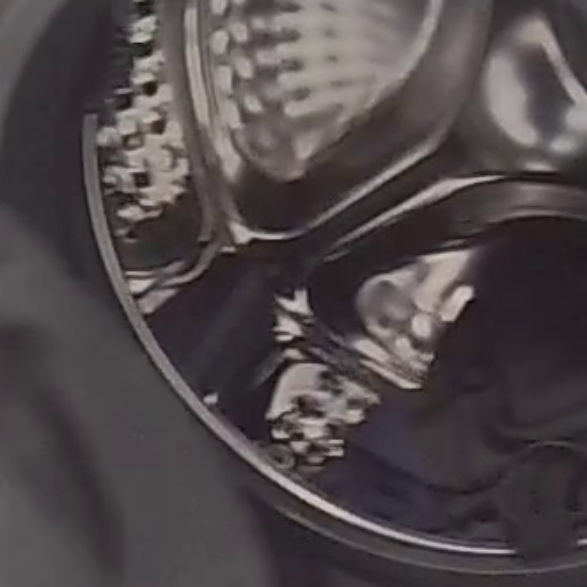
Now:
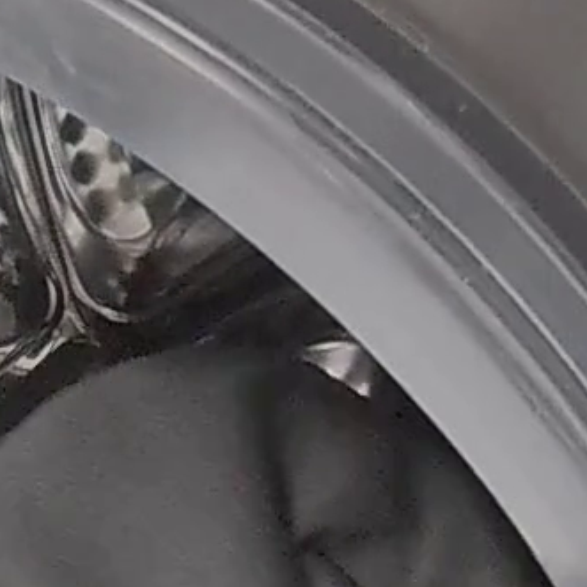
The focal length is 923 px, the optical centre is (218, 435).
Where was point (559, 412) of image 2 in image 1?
out of view
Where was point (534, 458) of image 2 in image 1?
out of view
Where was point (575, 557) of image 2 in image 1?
out of view
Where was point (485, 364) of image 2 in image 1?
out of view
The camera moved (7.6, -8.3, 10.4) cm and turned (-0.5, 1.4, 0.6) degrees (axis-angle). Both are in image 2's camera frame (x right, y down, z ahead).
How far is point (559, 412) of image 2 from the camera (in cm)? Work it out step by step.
In image 1: out of view, so can't triangulate
Depth by eye ≈ 8.2 cm
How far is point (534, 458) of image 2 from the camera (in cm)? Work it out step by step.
In image 1: out of view, so can't triangulate
Depth by eye ≈ 8.6 cm
